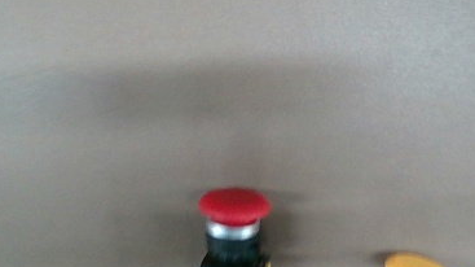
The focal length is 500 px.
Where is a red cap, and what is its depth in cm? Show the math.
Position in the image: (236, 208)
Opposite edges: (198, 207), (269, 207)
Size in pixels = 269 − 198 = 71 px
Actual size ≈ 3.7 cm
Distance = focal length × actual size / size in pixels = 500 × 3.7 / 71 = 26.1 cm
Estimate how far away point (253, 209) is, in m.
0.26
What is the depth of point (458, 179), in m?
0.27
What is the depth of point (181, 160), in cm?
28.3
